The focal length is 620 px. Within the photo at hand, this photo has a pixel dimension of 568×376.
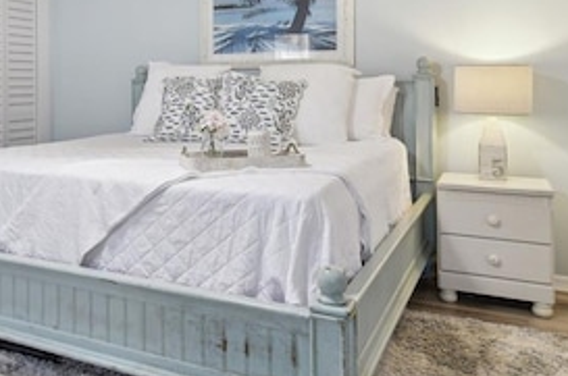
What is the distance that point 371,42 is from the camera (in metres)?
3.98

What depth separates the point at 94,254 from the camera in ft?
7.29

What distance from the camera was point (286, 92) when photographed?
3503 millimetres

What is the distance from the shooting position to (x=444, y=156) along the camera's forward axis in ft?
13.0

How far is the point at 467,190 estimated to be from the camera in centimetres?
340

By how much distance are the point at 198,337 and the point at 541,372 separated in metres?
1.41

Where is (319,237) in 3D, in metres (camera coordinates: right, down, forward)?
(0.09, 0.14, 1.98)

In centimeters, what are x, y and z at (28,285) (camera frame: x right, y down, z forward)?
(-97, 37, 229)

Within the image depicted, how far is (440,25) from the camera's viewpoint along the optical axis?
12.6 ft

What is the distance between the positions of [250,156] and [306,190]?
0.57 metres

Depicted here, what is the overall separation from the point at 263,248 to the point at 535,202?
181 cm

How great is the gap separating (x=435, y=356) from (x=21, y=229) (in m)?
1.74

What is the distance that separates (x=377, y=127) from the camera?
3.56 meters

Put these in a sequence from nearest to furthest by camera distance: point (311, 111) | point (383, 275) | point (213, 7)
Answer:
point (383, 275) < point (311, 111) < point (213, 7)

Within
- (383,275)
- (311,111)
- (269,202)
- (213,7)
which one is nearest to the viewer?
(269,202)

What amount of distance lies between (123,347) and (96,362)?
0.13m

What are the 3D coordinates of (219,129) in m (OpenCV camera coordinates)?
(-0.28, -0.25, 2.61)

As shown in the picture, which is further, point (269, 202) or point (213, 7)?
point (213, 7)

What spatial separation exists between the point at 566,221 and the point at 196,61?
7.95ft

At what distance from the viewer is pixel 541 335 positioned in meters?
3.13

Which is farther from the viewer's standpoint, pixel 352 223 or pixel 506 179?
pixel 506 179

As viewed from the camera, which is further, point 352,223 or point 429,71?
point 429,71

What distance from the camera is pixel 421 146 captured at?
3.78 metres
